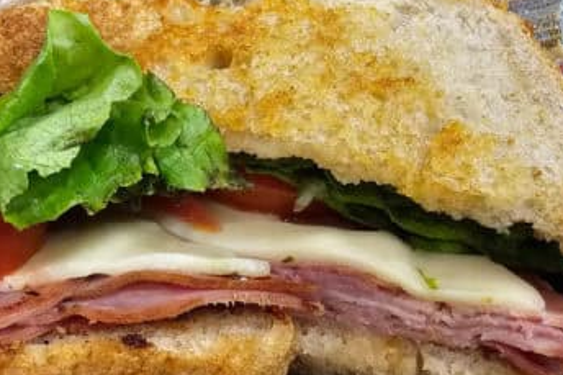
**Question:** Any idea how far the sandwich at pixel (x=185, y=269) is from the white cheese slice at pixel (x=365, y=257)? Answer in a sentence.
**Answer:** They're about 2.7 centimetres apart.

